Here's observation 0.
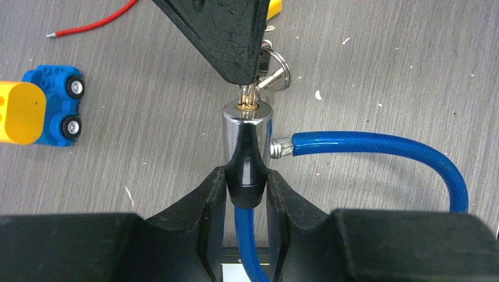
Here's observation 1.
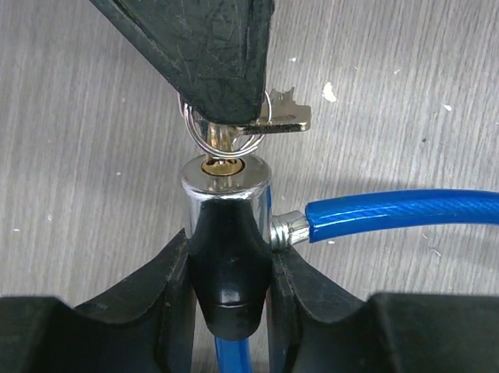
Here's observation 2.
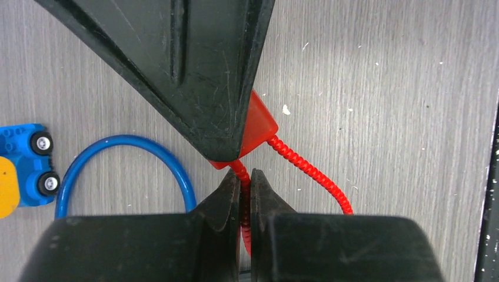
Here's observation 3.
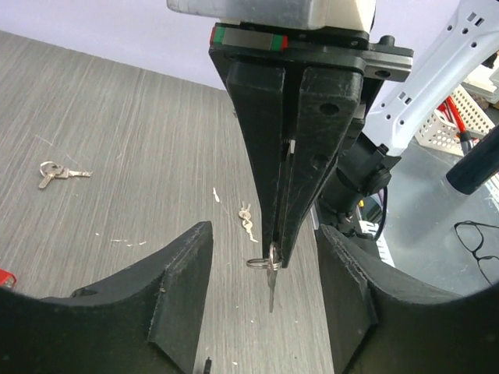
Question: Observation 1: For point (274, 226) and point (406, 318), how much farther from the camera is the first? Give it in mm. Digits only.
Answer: 78

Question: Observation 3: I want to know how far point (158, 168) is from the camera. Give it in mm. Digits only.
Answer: 497

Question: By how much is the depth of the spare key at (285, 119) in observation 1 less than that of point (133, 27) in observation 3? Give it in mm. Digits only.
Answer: 530

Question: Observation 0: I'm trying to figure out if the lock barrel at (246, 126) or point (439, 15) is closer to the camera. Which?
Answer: lock barrel at (246, 126)

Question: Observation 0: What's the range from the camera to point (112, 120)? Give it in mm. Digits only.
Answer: 304

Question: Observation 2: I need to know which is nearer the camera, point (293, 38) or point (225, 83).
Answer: point (225, 83)

